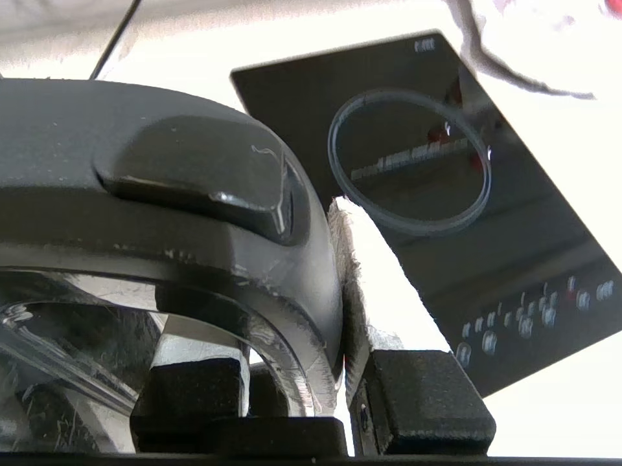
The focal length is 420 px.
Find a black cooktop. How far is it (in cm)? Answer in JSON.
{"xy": [526, 292], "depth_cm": 42.7}
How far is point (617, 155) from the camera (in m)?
0.531
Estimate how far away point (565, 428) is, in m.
0.375
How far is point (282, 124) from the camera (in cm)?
49.0
